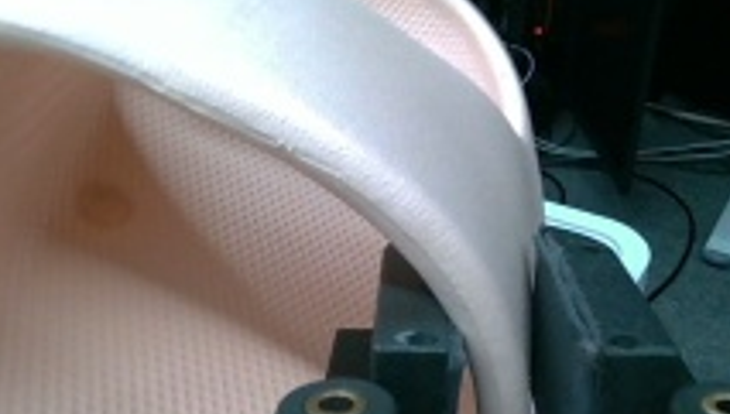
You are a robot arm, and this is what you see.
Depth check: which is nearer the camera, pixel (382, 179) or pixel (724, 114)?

pixel (382, 179)

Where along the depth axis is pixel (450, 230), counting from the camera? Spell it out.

nine centimetres

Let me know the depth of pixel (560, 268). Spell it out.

nine centimetres

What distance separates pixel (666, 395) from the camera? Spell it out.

seven centimetres

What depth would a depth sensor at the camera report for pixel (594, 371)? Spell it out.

seven centimetres

